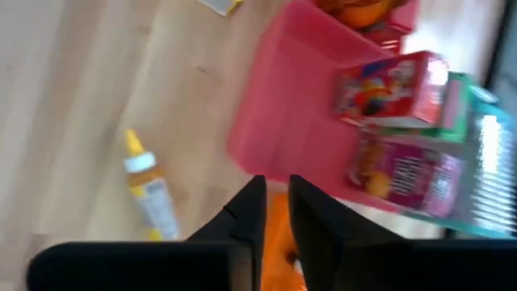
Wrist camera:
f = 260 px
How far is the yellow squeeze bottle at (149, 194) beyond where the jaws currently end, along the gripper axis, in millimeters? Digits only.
123
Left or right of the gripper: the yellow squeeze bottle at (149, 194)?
left
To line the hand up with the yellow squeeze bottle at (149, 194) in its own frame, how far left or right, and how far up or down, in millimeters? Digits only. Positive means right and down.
-114, 79
